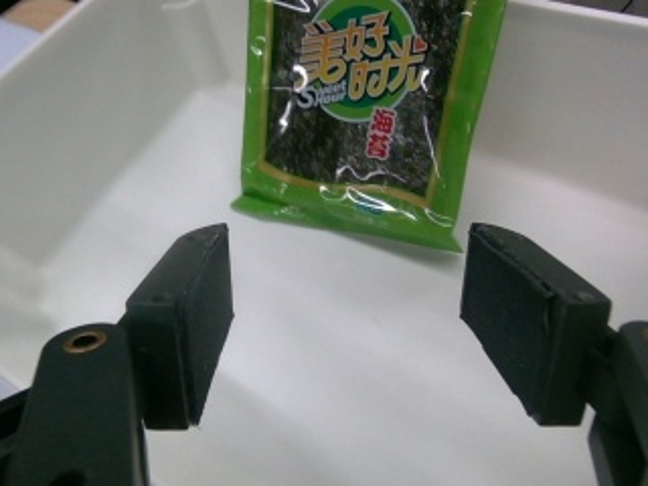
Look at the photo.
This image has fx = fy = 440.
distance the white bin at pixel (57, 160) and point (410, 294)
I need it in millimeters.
181
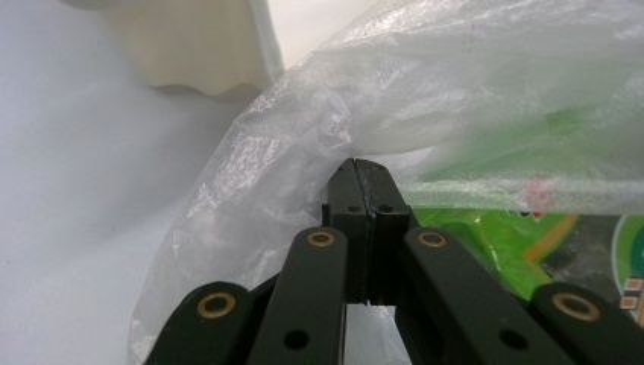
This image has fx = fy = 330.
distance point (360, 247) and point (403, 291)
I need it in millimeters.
14
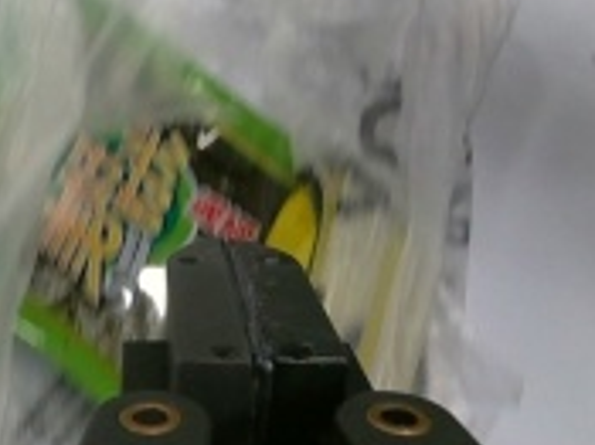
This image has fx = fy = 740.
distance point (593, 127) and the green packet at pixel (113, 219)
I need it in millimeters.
210
